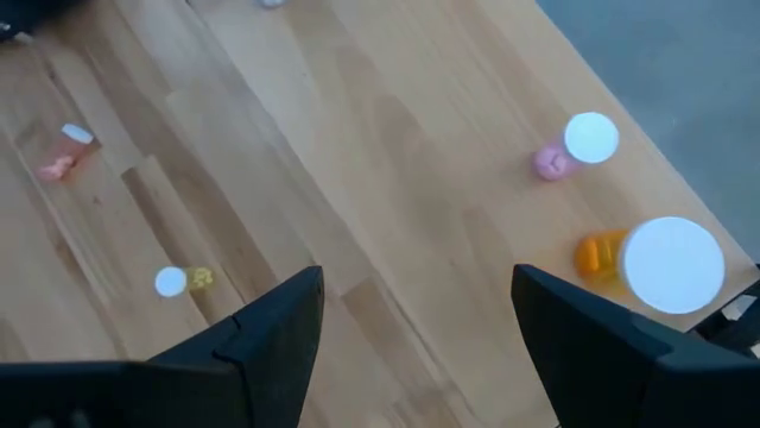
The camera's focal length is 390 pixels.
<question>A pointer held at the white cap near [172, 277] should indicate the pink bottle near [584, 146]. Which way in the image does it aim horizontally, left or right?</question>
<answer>Right.</answer>
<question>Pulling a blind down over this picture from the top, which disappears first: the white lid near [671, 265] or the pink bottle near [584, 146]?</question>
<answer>The pink bottle.</answer>
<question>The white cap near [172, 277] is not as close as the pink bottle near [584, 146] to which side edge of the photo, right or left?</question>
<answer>Right.</answer>
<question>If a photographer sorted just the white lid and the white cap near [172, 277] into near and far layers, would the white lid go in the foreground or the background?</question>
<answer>The foreground.</answer>
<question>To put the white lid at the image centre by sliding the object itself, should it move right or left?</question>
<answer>Left.</answer>
